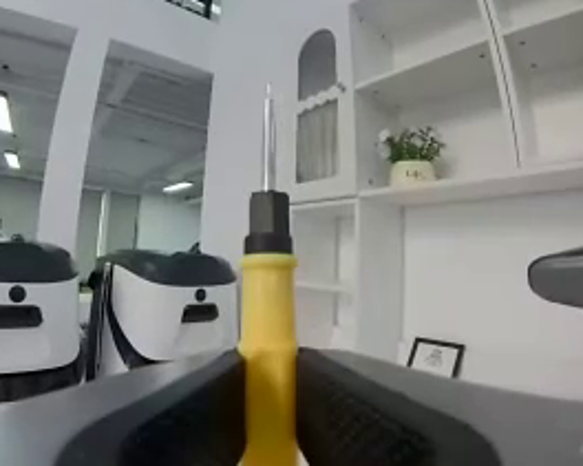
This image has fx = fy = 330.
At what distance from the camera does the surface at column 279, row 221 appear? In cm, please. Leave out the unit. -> 11.2
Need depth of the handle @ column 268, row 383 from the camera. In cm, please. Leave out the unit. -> 10.7
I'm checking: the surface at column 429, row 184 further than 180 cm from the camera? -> no
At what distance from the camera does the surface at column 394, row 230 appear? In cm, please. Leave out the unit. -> 101.5
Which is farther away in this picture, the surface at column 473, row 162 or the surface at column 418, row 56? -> surface at column 418, row 56
